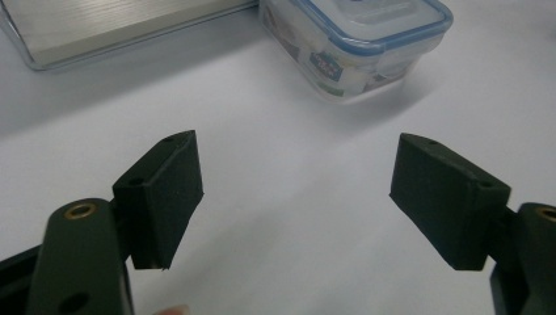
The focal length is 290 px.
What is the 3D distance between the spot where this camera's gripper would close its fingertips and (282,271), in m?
0.054

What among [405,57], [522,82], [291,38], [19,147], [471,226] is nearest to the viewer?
[471,226]

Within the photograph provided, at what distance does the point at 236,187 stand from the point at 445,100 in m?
0.168

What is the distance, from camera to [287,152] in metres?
0.168

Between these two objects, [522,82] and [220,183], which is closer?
[220,183]

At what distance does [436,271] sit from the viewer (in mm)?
139

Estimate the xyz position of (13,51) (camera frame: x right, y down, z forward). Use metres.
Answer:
(-0.173, -0.069, 0.186)

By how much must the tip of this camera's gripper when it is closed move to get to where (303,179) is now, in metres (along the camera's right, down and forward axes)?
(0.004, 0.010, 0.048)

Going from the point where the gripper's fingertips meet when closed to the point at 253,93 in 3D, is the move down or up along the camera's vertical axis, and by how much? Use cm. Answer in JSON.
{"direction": "up", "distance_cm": 4.5}

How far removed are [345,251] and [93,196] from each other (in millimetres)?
127

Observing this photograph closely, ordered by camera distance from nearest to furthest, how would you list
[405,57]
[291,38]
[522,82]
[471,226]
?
1. [471,226]
2. [405,57]
3. [291,38]
4. [522,82]

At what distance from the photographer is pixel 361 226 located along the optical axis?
14.8 centimetres

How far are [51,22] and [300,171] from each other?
18.6 centimetres

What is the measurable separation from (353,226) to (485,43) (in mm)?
237

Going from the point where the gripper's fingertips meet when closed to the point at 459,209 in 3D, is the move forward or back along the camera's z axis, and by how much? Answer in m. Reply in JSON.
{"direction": "back", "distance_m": 0.035}

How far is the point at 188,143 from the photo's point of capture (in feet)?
0.310

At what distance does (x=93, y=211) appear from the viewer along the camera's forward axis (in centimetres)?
6.9

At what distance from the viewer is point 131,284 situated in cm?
12.0

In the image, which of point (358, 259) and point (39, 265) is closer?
point (39, 265)

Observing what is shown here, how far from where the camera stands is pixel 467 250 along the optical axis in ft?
0.254

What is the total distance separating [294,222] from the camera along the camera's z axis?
145 mm

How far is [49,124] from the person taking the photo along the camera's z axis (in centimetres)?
15.9

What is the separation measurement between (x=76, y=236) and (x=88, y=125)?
0.125 meters

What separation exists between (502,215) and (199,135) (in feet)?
0.470

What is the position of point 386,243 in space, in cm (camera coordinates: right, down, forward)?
(5.5, 4.4, 14.4)

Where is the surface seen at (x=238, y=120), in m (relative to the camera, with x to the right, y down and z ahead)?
(-0.025, -0.023, 0.177)

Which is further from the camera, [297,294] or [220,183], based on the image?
[220,183]
